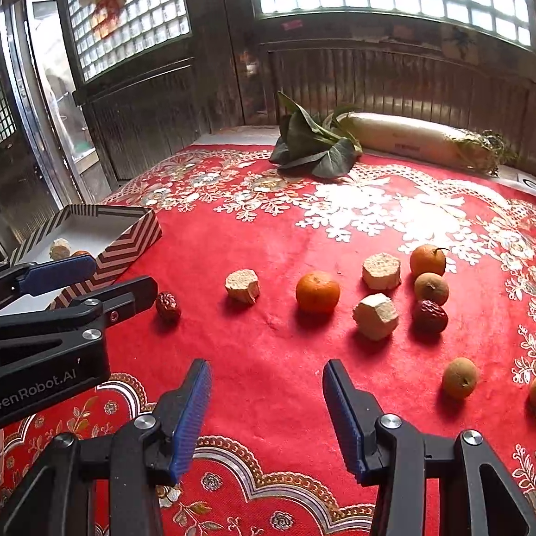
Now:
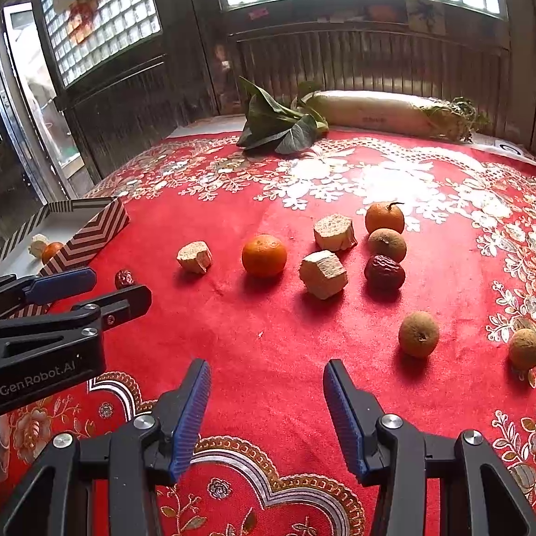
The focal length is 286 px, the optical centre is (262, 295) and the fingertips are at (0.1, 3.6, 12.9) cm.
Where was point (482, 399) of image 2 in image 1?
[506, 434]
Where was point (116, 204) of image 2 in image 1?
[149, 216]
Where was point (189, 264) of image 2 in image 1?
[238, 293]
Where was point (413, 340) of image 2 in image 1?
[455, 384]
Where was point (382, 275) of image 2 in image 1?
[429, 321]
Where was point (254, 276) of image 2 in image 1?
[305, 311]
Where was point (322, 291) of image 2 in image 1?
[375, 333]
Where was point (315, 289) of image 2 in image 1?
[368, 331]
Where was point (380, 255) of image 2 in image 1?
[427, 300]
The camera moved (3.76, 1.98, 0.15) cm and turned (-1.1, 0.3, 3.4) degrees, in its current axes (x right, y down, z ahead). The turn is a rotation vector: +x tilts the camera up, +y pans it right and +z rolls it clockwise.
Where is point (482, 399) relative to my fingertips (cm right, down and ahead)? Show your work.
Match in image 1: (506, 434)
Lens distortion: too large to triangulate
Depth by eye: about 11.6 cm
Right of the camera: about 12.2 cm
Down from the camera: about 5.8 cm
Offset = (right, down, depth) - fingertips = (12.2, 5.8, 11.6) - (0.1, 3.6, 12.9) = (12.1, 2.2, -1.3) cm
Between the fingers? no
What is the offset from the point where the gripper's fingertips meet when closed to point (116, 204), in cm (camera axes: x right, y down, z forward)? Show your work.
Match in image 1: (149, 216)
Lens distortion: too large to triangulate
Depth by eye: about 28.4 cm
Right of the camera: about -16.7 cm
Down from the camera: about -10.4 cm
Offset = (right, down, depth) - fingertips = (-16.7, -10.4, 28.4) - (0.1, 3.6, 12.9) = (-16.8, -14.0, 15.5) cm
Between the fingers? no
